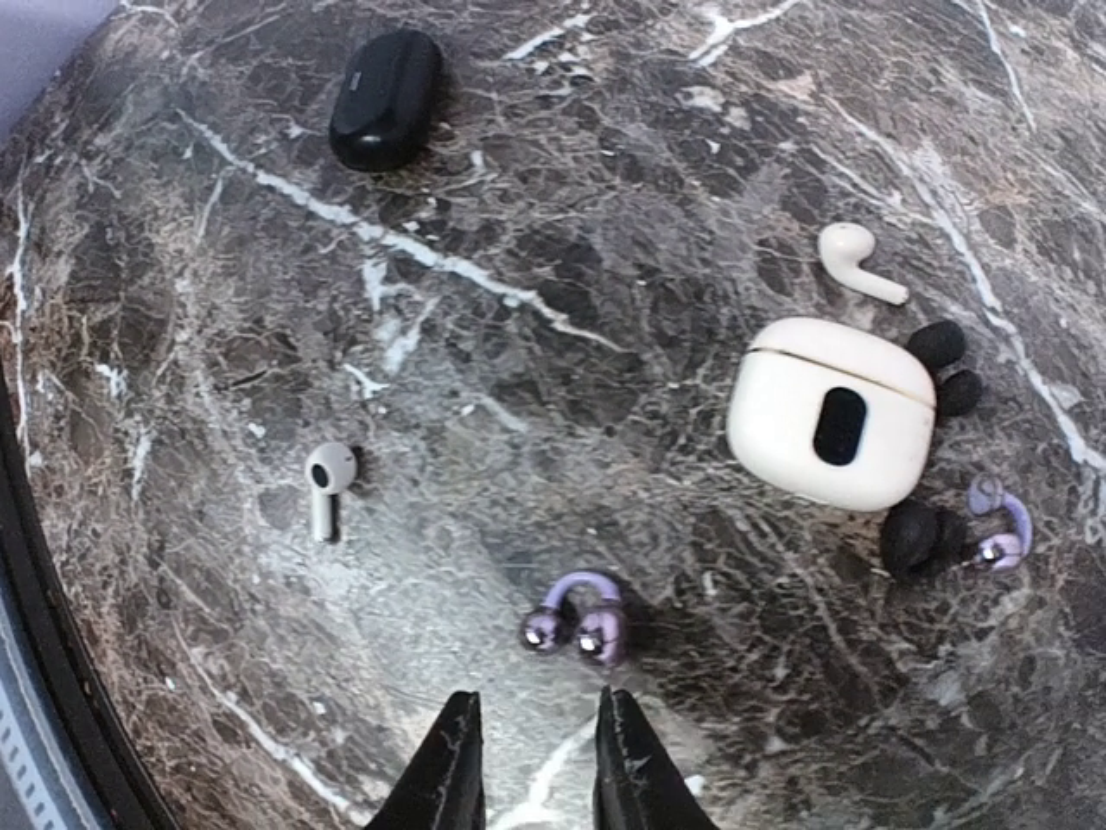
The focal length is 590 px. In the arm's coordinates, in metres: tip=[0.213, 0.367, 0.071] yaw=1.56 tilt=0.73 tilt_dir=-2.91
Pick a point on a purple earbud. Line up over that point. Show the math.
Purple earbud: at (600, 632)
Spot straight below the gripper: (584, 666)
Gap right in the picture ≈ 0.005 m
Gap up in the picture ≈ 0.009 m
Picture right, in the arm's axes = (cos(yaw), sin(yaw)) = (cos(1.56), sin(1.56)) = (0.011, 1.000)
Picture up, in the arm's axes = (-sin(yaw), cos(yaw)) = (-1.000, 0.011)
Move = gap right * picture right + gap up * picture up = 0.005 * (0.011, 1.000) + 0.009 * (-1.000, 0.011) = (-0.009, 0.005) m
New position = tip + move = (0.213, 0.367) + (-0.009, 0.005) = (0.204, 0.372) m
Length of the move = sqrt((-0.009)^2 + 0.005^2) = 0.010 m
Lined up before the move (within 0.02 m)? 0.010 < 0.02, so yes
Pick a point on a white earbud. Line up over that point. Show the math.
White earbud: at (847, 242)
Spot straight below the gripper: (584, 666)
Gap right in the picture ≈ 0.081 m
Gap up in the picture ≈ 0.111 m
Picture right, in the arm's axes = (cos(yaw), sin(yaw)) = (cos(1.56), sin(1.56)) = (0.011, 1.000)
Picture up, in the arm's axes = (-sin(yaw), cos(yaw)) = (-1.000, 0.011)
Move = gap right * picture right + gap up * picture up = 0.081 * (0.011, 1.000) + 0.111 * (-1.000, 0.011) = (-0.110, 0.082) m
New position = tip + move = (0.213, 0.367) + (-0.110, 0.082) = (0.103, 0.449) m
Length of the move = sqrt((-0.110)^2 + 0.082^2) = 0.137 m
Lined up before the move (within 0.02 m)? 0.137 >= 0.02, so no
